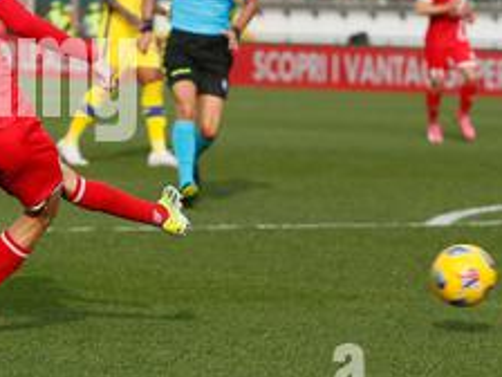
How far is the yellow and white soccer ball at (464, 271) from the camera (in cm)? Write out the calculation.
Opposite edges: (430, 275), (498, 275)
True size ≈ 32.0 cm
Apparent size = 498 - 430 = 68 px
Focal length ≈ 2100 px
Distance from the camera = focal length · true size / apparent size = 2100 · 32.0 / 68 = 988.2 cm
